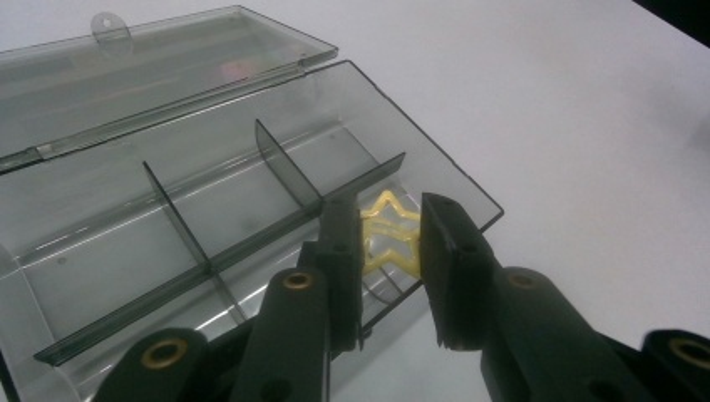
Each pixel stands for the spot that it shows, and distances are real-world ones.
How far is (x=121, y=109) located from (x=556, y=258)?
0.899ft

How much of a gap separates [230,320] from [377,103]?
138mm

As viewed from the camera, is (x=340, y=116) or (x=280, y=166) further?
(x=340, y=116)

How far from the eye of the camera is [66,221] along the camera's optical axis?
0.165 metres

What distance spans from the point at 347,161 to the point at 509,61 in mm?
210

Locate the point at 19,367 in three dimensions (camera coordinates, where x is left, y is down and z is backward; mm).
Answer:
(126, 62, -136)

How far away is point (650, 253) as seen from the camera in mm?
245

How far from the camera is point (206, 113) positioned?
17.4cm

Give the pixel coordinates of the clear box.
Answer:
(183, 193)

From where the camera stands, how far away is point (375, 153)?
0.767 ft

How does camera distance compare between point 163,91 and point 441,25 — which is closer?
point 163,91

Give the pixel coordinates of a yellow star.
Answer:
(385, 237)

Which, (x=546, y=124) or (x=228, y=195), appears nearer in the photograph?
(x=228, y=195)

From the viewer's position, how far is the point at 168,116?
6.36 inches

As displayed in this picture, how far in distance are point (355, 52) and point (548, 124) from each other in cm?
16.7

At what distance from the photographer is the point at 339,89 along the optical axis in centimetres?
22.5

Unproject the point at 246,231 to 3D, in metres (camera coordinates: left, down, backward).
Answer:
(0.055, 0.016, -0.184)

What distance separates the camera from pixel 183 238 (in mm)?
169

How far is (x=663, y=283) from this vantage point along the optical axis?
23.4 cm
